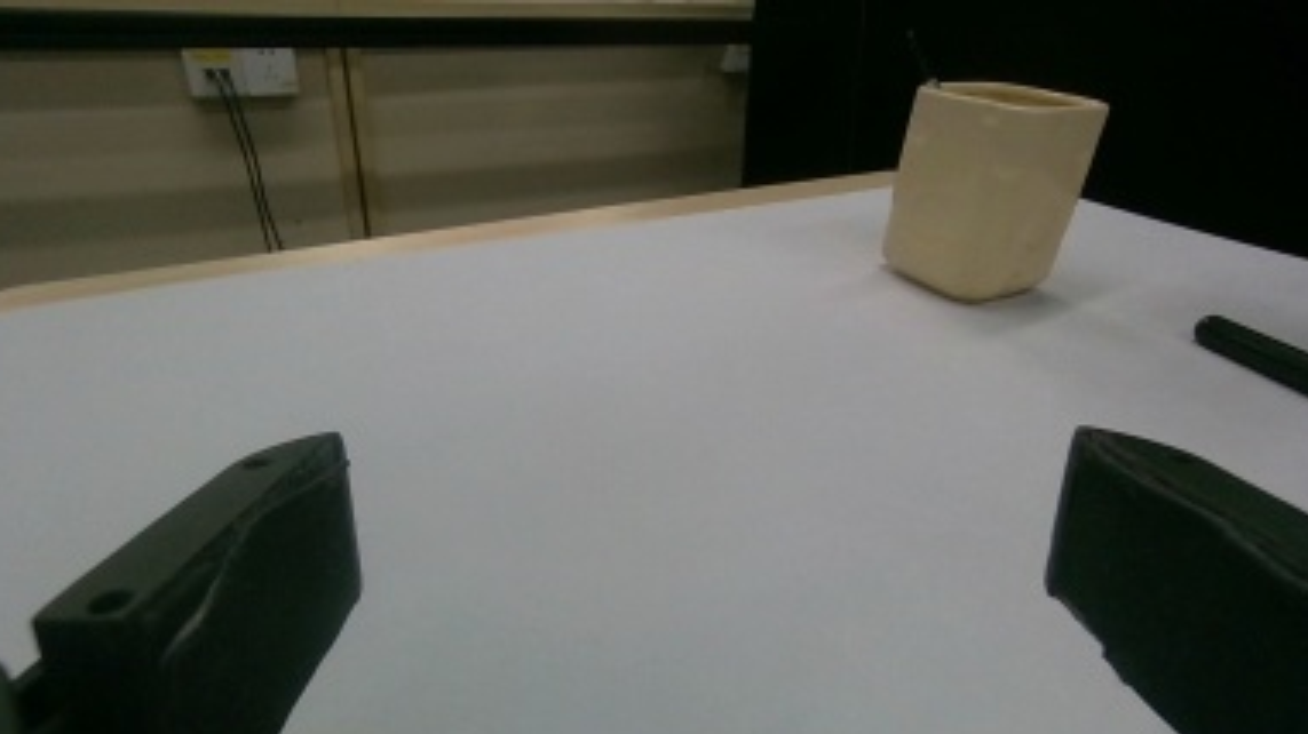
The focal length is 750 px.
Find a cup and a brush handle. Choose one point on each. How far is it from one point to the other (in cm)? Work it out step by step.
Cup: pixel (993, 190), depth: about 39.5 cm
Brush handle: pixel (1271, 361), depth: about 36.7 cm
Offset across the image: about 15.6 cm
Depth offset = 39.5 - 36.7 = 2.8 cm
Total distance = sqrt(offset across the image^2 + depth offset^2) = sqrt(15.6^2 + 2.8^2) = 15.8 cm
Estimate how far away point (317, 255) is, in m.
0.500
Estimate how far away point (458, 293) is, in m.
0.407
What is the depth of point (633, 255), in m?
0.472
